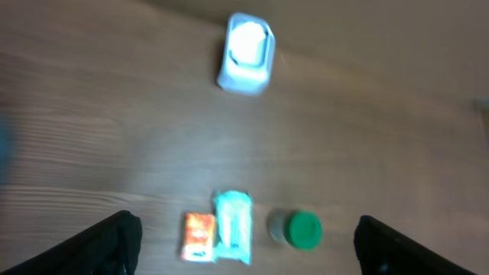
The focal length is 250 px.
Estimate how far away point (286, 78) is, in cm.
59.0
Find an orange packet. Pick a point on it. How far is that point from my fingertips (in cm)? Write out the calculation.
Where the fingertips would meet: at (243, 226), depth ≈ 9.5 cm
Orange packet: at (197, 249), depth ≈ 40.7 cm
Forward = object depth - fingertip depth = 40.7 - 9.5 = 31.2 cm
Right of the fingertips ≈ -7.8 cm
Down from the fingertips ≈ 14.9 cm
Distance = √(forward² + right² + down²) = √(31.2² + (-7.8)² + 14.9²) = 35.4 cm
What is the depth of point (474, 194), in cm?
76.7
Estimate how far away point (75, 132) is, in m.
0.405
